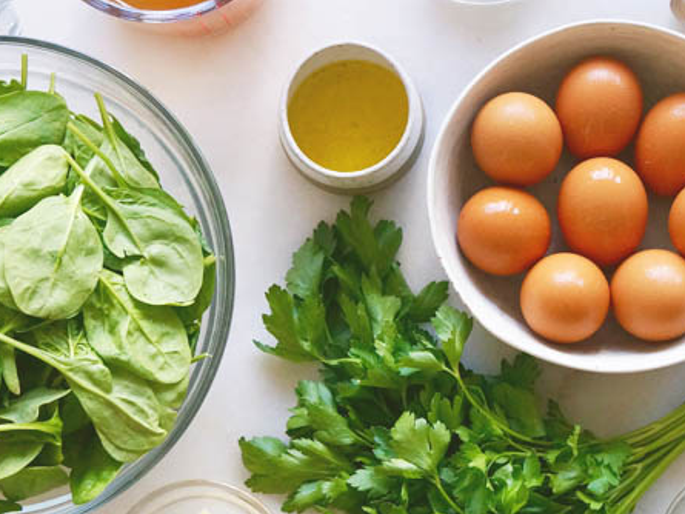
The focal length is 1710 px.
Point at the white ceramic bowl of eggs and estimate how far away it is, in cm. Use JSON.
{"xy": [656, 83], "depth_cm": 86.1}
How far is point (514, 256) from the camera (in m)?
0.829
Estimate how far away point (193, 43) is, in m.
0.897
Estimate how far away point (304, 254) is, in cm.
86.1
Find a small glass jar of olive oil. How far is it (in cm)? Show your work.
Pixel: (351, 119)
Edge pixels: (336, 43), (364, 191)
Size in pixels = √((364 − 336)² + (191 − 43)²) = 151 px
Physical size ≈ 7.6 cm
Distance = focal length × physical size ÷ size in pixels = 1710 × 7.6 ÷ 151 = 86.1 cm
